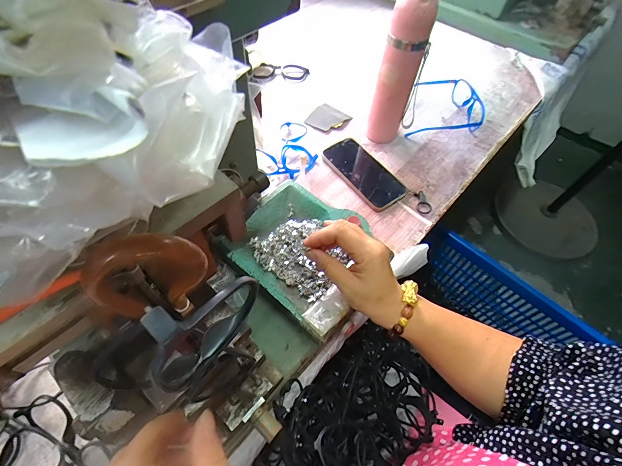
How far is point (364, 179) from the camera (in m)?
0.569
